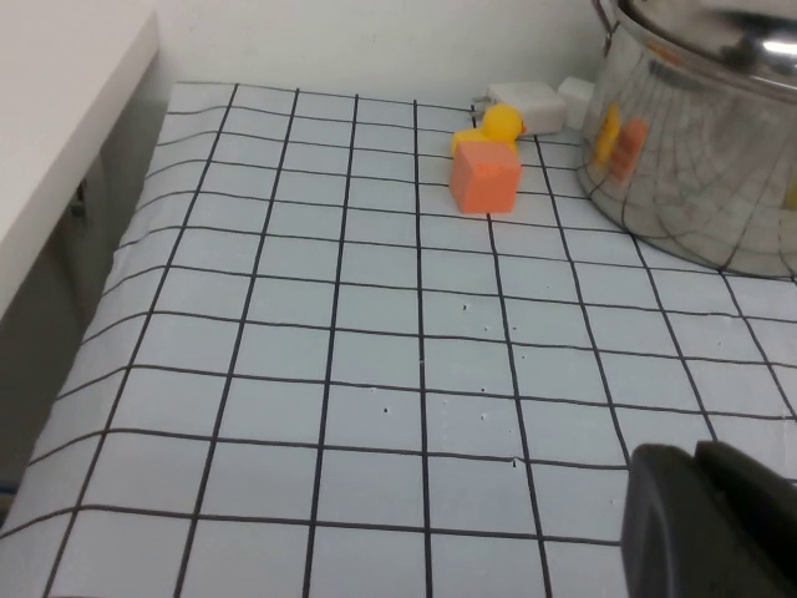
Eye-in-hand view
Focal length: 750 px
**Which border of the image, right or left, is nearer to the lid?**
Right.

**Suppose the lid leans over sideways onto the orange block at [486, 173]. Which side of the lid should be propped, left or right, camera's view?**
Left.

